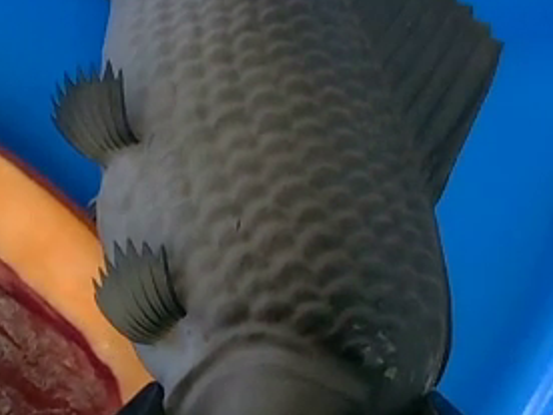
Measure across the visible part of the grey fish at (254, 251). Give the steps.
Real span ≈ 6.1 cm
Edge pixels: (97, 225), (447, 283)
Span in the image = √((447 − 97)² + (283 − 225)²) = 355 px
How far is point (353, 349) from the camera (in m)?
0.115
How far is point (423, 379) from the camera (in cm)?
12.4
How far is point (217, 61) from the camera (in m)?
0.127
